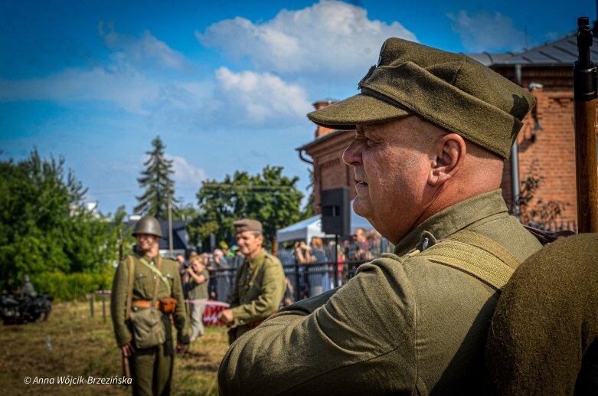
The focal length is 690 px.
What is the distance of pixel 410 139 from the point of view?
5.55 ft

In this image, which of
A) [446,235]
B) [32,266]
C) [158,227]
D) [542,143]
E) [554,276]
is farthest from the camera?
[32,266]

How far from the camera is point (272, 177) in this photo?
228 feet

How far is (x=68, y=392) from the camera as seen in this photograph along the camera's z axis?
9.66 metres

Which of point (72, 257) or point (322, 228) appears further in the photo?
point (72, 257)

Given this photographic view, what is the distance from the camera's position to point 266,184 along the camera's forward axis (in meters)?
69.3

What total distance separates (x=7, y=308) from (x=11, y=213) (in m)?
14.2

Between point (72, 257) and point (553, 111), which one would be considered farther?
point (72, 257)

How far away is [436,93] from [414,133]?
0.36 ft

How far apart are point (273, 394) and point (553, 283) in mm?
614

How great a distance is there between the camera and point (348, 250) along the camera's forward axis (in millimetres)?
14320

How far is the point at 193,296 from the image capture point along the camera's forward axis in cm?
1666

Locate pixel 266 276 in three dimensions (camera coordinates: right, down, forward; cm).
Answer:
(-37, 88, 768)

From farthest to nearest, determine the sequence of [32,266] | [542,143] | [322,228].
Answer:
1. [32,266]
2. [542,143]
3. [322,228]

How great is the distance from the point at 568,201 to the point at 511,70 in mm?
3302

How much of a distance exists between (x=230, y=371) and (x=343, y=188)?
10.1m

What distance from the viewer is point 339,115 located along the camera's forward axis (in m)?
1.74

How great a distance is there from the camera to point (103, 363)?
473 inches

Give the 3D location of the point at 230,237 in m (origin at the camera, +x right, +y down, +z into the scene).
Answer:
(-6.77, 3.91, 67.62)

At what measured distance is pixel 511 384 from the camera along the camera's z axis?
132 centimetres

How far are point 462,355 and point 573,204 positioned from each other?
1559 cm

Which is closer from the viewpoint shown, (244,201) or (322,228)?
(322,228)

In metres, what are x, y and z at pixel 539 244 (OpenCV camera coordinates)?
(0.61, 0.12, 1.76)
